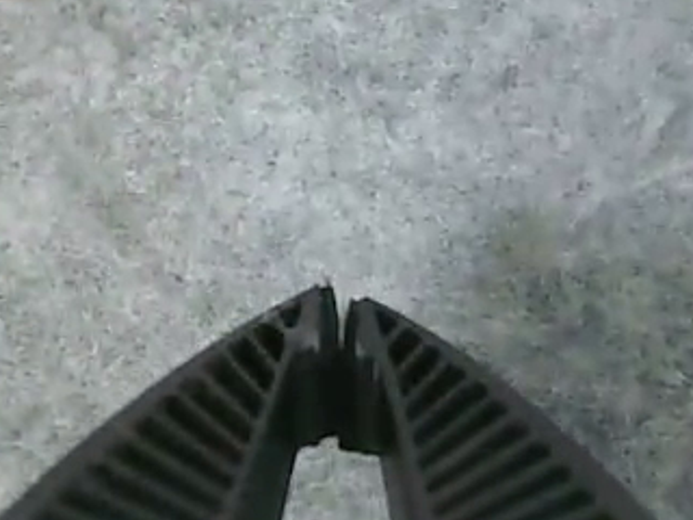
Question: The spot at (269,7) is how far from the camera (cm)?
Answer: approximately 19.4 cm

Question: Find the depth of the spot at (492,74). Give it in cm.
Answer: approximately 18.0 cm

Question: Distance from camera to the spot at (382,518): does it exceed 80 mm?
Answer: yes

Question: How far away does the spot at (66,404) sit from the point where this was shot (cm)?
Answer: approximately 18.1 cm

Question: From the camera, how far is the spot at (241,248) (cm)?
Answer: approximately 18.2 cm

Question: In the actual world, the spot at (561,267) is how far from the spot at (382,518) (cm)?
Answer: approximately 5.1 cm

